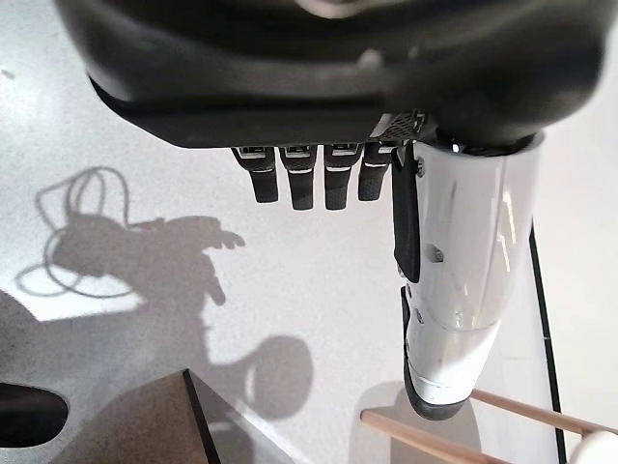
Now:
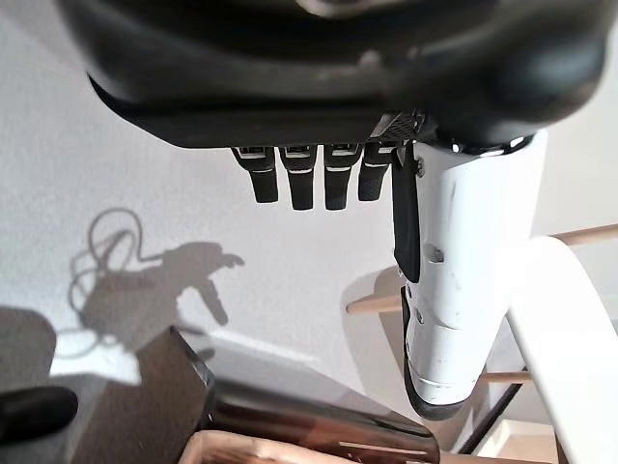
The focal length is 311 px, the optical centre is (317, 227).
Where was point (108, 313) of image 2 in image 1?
[134, 334]
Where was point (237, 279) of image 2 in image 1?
[266, 341]
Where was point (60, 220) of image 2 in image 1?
[134, 221]
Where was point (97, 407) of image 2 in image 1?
[77, 436]
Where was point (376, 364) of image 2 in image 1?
out of view
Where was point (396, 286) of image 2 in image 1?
hidden
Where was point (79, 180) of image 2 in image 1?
[168, 188]
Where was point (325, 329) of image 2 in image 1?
[331, 430]
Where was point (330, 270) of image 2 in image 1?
[358, 363]
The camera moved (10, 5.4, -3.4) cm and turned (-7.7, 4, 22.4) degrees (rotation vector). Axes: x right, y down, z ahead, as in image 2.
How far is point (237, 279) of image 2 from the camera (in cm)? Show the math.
Match in image 1: (266, 341)
Lens distortion: small
With the camera's turn undone = (266, 341) rotated by (7.7, -4, -22.4) degrees = (285, 312)
Parallax in x = 285 - 237 = 48 px
Pixels from centre = 285 - 317 = -32 px
Depth = (focal length × move right - pixels from centre × move ahead) / parallax = (311 × 10 - (-32) × (-3.4)) / 48 = (3110 - 108.8) / 48 = 3001.2 / 48 = 62.5 cm
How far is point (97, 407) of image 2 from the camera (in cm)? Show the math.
Match in image 1: (77, 436)
Lens distortion: small
With the camera's turn undone = (77, 436) rotated by (7.7, -4, -22.4) degrees = (154, 462)
Parallax in x = 154 - 97 = 57 px
Pixels from centre = 154 - 317 = -163 px
Depth = (focal length × move right - pixels from centre × move ahead) / parallax = (311 × 10 - (-163) × (-3.4)) / 57 = (3110 - 554.2) / 57 = 2555.8 / 57 = 44.8 cm
